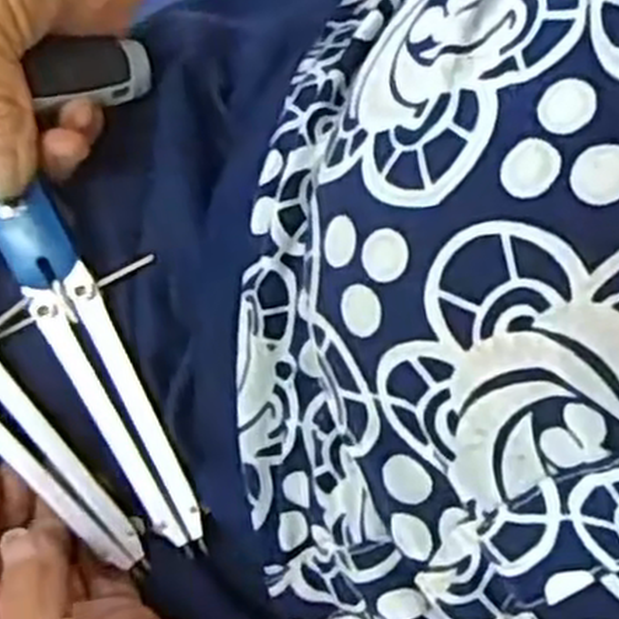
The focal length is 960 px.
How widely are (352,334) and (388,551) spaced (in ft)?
0.187

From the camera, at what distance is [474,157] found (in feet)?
0.612

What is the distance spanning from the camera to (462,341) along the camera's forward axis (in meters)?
0.188

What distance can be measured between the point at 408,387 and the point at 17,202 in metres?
0.161

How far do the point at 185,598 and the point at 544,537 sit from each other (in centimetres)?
14.8

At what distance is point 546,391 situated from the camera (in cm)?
18.2

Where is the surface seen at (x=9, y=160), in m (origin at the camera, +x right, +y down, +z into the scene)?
(-0.092, -0.045, 0.299)

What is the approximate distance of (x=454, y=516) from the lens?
0.217m

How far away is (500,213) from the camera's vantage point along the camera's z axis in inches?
7.16

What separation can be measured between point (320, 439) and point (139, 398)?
0.087m

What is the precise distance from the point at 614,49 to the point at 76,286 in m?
0.189

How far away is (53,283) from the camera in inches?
12.03

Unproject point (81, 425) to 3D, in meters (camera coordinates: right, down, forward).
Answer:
(-0.074, 0.038, 0.312)

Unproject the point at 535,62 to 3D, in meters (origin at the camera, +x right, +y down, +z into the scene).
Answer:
(0.043, -0.047, 0.184)

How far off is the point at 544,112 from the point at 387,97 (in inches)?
1.56

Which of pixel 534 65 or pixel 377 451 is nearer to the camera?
pixel 534 65

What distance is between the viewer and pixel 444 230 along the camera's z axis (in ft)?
0.618

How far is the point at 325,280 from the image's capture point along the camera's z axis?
0.214 m

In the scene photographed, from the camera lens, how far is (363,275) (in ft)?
0.665
